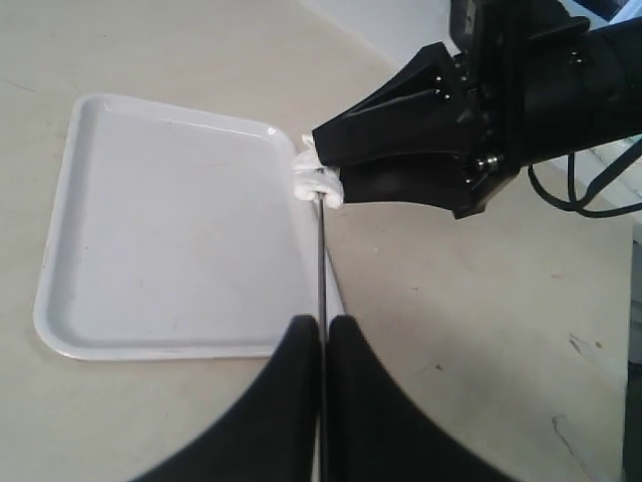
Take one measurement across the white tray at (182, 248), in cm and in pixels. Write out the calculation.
Actual span ≈ 18.7 cm
Edges: (51, 217), (315, 268)
Apparent span = √((315 - 51)² + (268 - 217)²) = 269 px
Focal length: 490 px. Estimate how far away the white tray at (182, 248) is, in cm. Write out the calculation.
Depth = focal length · actual span / apparent span = 490 · 18.7 / 269 = 34.1 cm
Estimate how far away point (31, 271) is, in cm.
30.2
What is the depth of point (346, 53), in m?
0.72
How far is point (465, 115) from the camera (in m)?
0.21
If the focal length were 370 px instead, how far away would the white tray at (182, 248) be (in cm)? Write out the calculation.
Depth = focal length · actual span / apparent span = 370 · 18.7 / 269 = 25.7 cm
